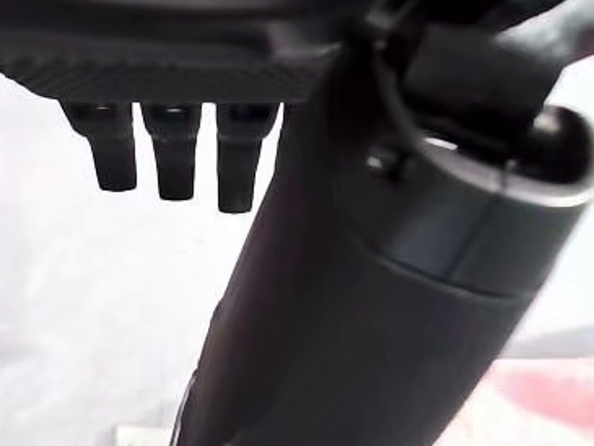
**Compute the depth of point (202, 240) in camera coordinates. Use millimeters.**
722

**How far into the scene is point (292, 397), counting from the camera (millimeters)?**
67

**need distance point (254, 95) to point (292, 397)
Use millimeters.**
56

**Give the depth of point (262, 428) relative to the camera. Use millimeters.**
72

